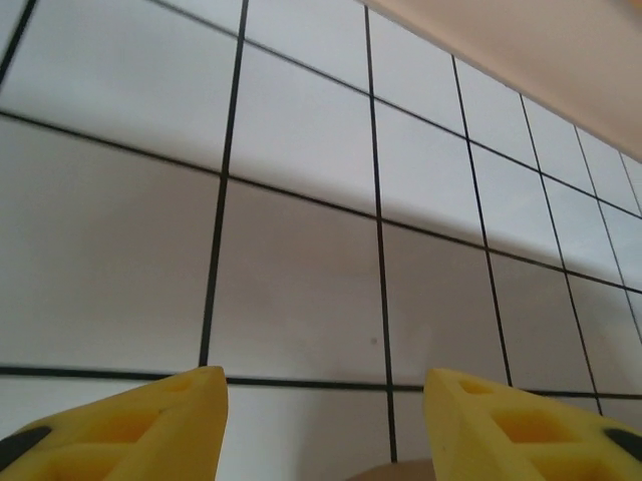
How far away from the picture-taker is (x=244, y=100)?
0.751 ft

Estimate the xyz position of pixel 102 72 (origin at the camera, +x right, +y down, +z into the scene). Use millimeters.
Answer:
(-105, -83, 191)

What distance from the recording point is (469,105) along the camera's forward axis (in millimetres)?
355

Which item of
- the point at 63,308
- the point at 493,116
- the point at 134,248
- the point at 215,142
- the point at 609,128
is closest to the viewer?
the point at 63,308

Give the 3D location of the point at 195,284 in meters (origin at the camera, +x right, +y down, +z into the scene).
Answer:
(-0.056, 0.019, 0.178)

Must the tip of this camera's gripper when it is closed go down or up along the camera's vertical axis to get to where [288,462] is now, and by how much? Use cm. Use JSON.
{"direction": "down", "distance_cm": 6.1}

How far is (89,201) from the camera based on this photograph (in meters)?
0.168

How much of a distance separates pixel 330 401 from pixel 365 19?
291 mm

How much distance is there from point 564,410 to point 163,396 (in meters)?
0.074

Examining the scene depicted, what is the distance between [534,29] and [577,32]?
0.150 ft

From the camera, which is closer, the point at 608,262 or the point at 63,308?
the point at 63,308

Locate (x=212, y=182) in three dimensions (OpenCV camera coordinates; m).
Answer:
(-0.054, -0.030, 0.200)

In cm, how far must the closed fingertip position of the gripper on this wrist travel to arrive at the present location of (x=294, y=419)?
9.8

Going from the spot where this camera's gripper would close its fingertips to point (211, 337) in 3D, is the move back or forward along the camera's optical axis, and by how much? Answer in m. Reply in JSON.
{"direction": "forward", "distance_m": 0.080}

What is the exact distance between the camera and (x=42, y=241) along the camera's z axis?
0.154 metres

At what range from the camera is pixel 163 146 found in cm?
19.4

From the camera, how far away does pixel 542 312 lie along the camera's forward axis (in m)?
0.302

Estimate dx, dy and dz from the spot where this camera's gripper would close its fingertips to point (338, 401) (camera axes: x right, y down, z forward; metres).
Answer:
(0.008, 0.043, 0.099)

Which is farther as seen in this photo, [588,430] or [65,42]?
[65,42]

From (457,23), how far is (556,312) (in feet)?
0.917

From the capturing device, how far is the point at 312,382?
7.48 inches

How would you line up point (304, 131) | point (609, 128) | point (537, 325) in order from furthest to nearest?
point (609, 128) > point (537, 325) > point (304, 131)

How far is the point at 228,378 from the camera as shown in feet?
0.563

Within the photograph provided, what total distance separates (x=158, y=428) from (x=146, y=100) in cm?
17.8

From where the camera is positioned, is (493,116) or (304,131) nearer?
(304,131)

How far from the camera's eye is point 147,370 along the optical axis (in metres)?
0.157

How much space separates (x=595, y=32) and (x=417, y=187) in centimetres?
29.4
